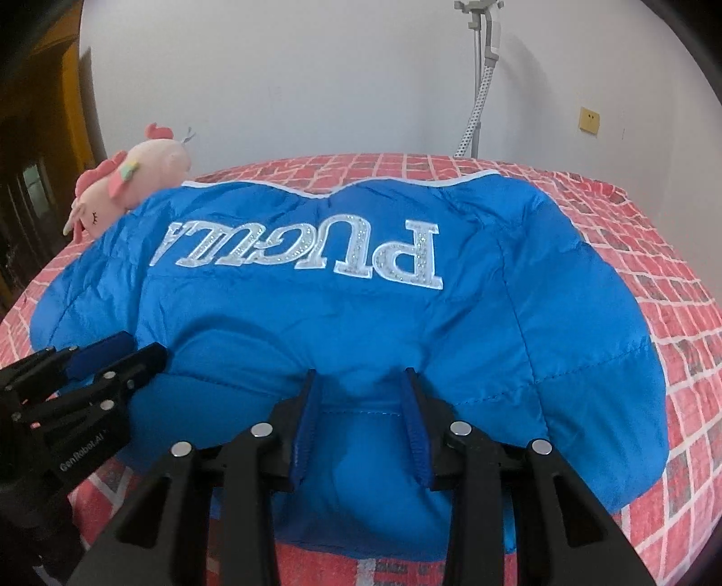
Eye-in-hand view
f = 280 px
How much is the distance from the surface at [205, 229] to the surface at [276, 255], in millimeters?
86mm
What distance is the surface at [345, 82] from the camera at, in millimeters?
689mm
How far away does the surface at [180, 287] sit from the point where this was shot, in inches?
6.0in
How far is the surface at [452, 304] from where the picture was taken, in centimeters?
13.7cm
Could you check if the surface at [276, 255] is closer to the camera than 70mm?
nope
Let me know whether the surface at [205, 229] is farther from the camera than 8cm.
yep
